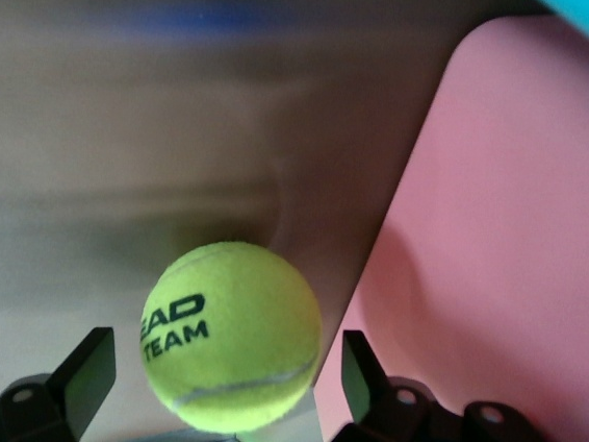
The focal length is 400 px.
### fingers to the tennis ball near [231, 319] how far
1.9 inches

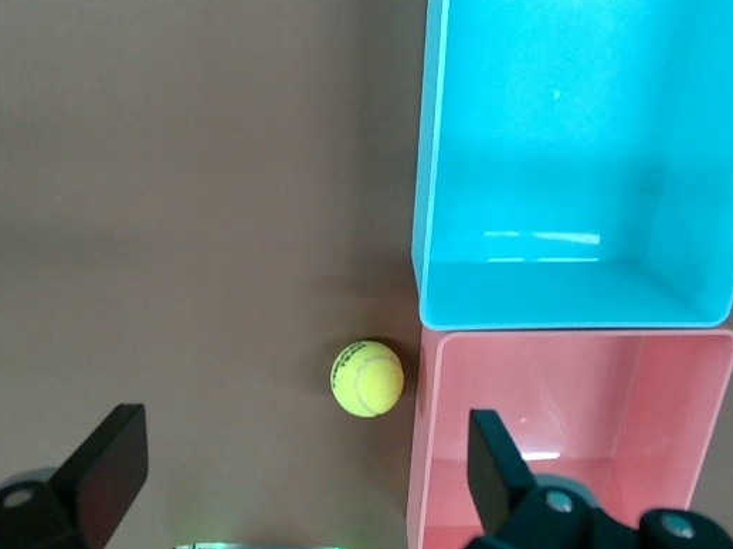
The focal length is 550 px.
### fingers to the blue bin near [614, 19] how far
16.5 inches

